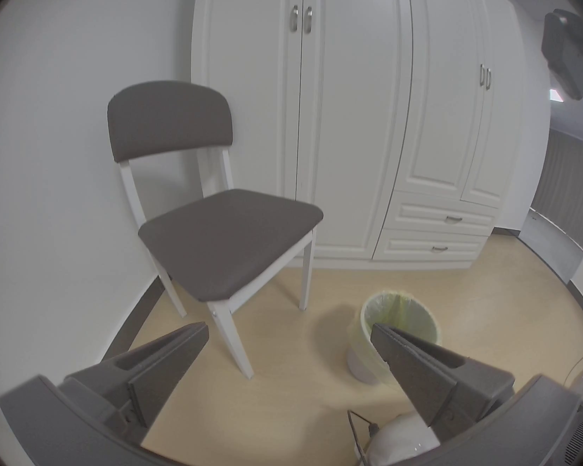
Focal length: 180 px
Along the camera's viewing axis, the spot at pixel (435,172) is 25 in out.
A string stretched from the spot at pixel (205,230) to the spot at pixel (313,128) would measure 19 in.
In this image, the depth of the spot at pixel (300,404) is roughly 16 in.
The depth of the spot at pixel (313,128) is 23 in.
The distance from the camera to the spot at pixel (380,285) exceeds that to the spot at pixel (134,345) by 14 in.
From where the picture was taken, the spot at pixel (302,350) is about 22 in away.
